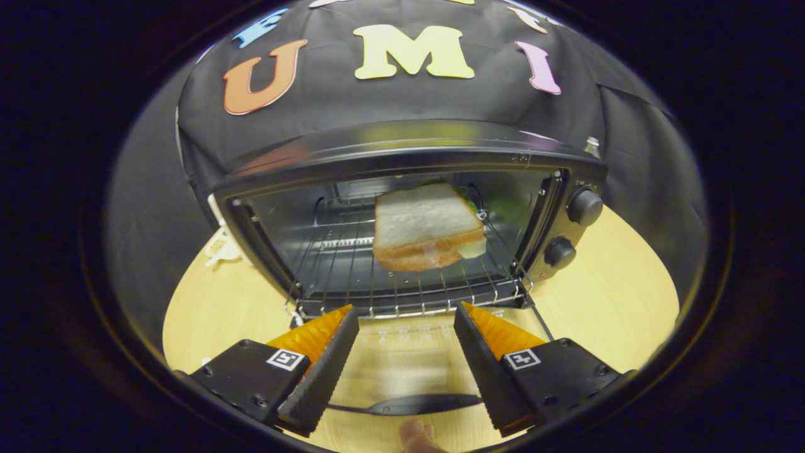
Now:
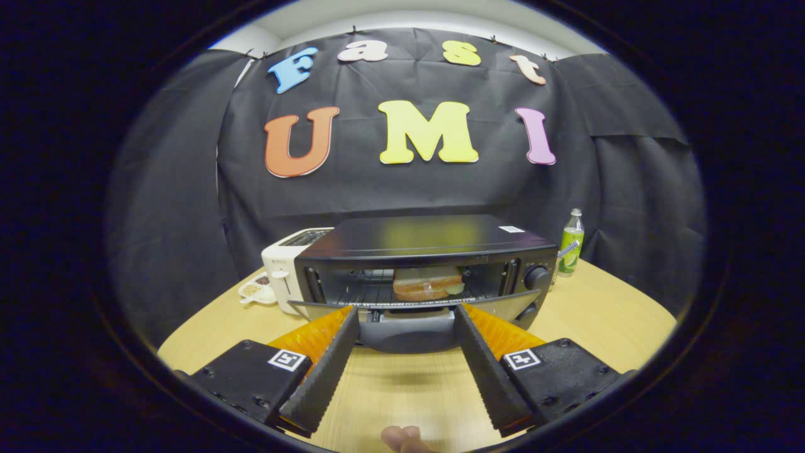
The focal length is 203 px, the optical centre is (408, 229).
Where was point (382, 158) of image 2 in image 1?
[358, 74]
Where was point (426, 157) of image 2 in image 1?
[412, 71]
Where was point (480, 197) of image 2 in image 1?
[478, 112]
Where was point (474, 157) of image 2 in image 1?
[469, 73]
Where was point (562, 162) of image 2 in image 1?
[567, 96]
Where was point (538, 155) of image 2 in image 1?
[541, 83]
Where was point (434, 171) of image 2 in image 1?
[421, 85]
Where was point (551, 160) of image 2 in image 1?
[556, 90]
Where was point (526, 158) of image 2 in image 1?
[529, 83]
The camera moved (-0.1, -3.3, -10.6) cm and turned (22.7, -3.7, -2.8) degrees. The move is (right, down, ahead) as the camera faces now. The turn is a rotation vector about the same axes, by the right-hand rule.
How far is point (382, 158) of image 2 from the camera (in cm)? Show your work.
Same point in image 1: (358, 74)
Lens distortion: too large to triangulate
Estimated depth ≈ 65.7 cm
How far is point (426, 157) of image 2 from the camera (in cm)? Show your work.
Same point in image 1: (412, 71)
Lens distortion: too large to triangulate
Estimated depth ≈ 66.9 cm
